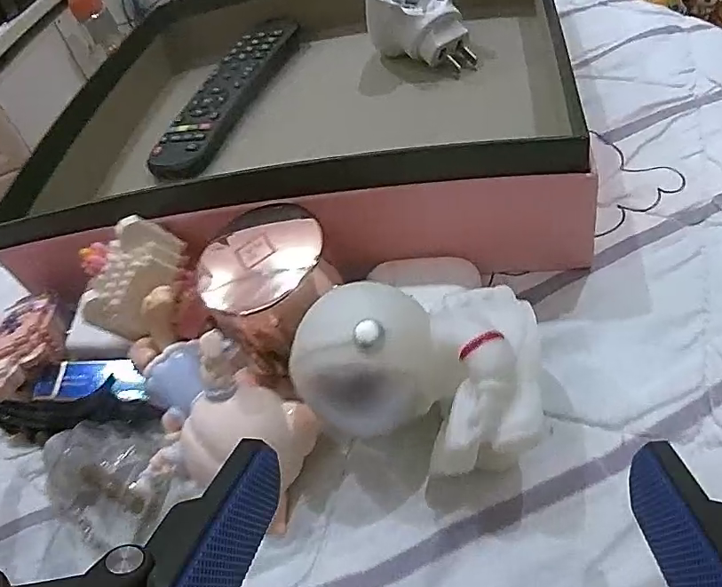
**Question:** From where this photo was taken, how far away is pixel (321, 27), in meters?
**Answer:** 0.361

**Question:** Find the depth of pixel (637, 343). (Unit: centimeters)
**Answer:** 16.6

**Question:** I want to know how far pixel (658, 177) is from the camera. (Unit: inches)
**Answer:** 8.1

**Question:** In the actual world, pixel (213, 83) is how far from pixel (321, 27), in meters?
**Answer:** 0.095

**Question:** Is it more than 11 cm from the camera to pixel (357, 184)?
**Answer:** Yes.

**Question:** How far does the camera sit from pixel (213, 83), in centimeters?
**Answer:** 32.1

